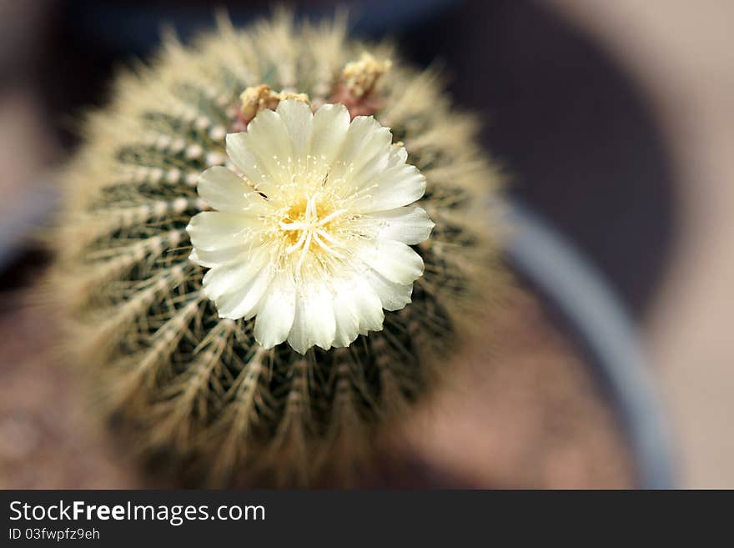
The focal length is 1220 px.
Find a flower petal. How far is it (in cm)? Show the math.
Location: (263, 152)
Edges: (258, 113), (269, 196)
Size in pixels = √((269 − 258)² + (196 − 113)²) = 84 px
True size ≈ 1.7 cm
Depth = focal length × true size ÷ size in pixels = 1220 × 1.7 ÷ 84 = 24.7 cm
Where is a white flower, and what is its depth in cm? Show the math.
Location: (309, 228)
Edges: (282, 340), (337, 105)
Size in pixels = √((337 − 282)² + (340 − 105)²) = 241 px
True size ≈ 4.9 cm
Depth = focal length × true size ÷ size in pixels = 1220 × 4.9 ÷ 241 = 24.8 cm
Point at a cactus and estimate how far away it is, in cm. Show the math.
Location: (162, 293)
Edges: (202, 480), (312, 26)
Size in pixels = √((312 − 202)² + (480 − 26)²) = 467 px
True size ≈ 11.5 cm
Depth = focal length × true size ÷ size in pixels = 1220 × 11.5 ÷ 467 = 30.0 cm
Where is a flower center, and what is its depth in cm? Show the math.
Location: (309, 229)
Edges: (299, 271), (309, 196)
Size in pixels = √((309 − 299)² + (271 − 196)²) = 76 px
True size ≈ 1.6 cm
Depth = focal length × true size ÷ size in pixels = 1220 × 1.6 ÷ 76 = 25.7 cm
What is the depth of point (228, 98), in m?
0.298
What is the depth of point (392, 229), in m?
0.251
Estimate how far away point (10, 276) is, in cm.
40.6
